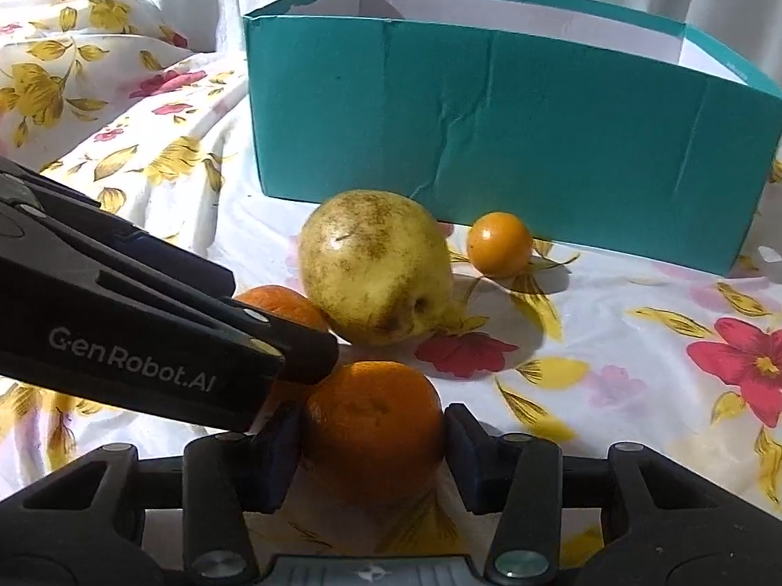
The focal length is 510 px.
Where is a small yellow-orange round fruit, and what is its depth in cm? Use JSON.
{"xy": [499, 242], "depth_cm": 22.2}
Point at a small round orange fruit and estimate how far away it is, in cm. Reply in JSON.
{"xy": [373, 437], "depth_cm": 11.3}
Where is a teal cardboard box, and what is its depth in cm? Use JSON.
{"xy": [617, 127], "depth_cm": 21.0}
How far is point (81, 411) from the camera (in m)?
0.177
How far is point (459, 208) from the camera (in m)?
0.264
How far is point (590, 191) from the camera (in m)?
0.235
